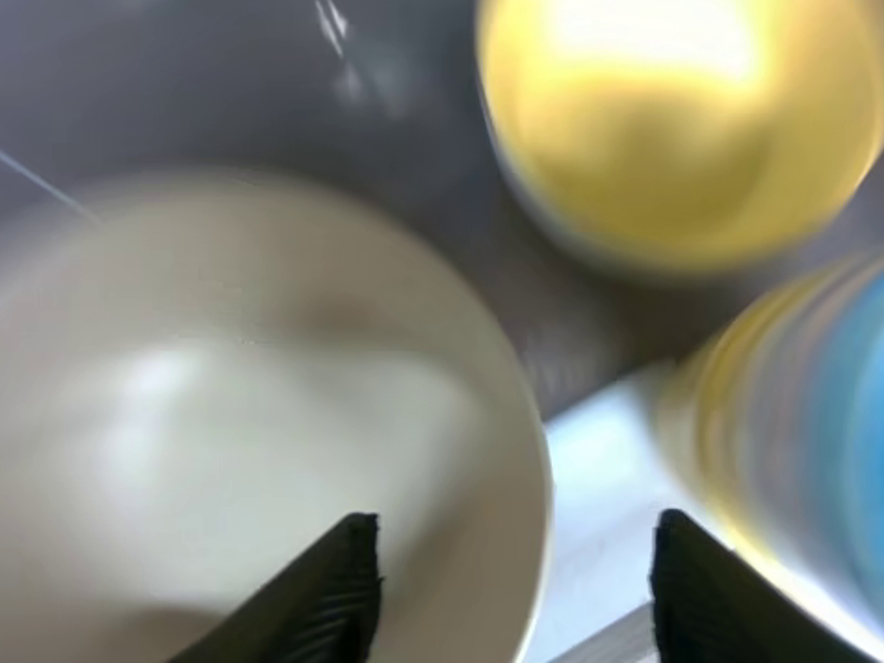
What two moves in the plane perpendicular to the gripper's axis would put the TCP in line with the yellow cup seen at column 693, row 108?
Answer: Right 7.4 centimetres and up 4.7 centimetres.
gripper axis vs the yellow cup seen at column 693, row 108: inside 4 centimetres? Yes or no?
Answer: No.
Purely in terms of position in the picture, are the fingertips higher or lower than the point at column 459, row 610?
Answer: Higher.
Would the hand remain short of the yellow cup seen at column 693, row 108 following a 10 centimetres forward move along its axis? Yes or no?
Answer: Yes.
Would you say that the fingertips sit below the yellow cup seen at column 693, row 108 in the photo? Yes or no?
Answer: Yes.
